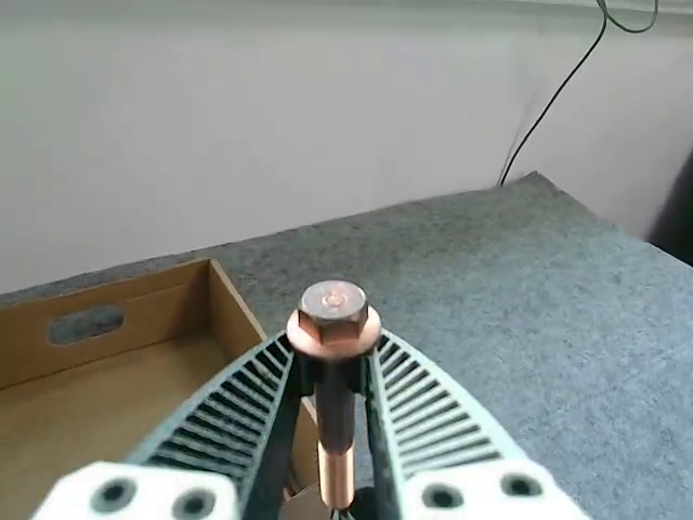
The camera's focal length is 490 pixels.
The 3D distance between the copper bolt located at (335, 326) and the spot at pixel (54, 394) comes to 30.5 cm.
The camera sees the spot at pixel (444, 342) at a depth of 41.7 cm.
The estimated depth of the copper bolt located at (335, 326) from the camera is 10.5 cm.
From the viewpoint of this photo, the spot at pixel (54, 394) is 32.9 cm away.
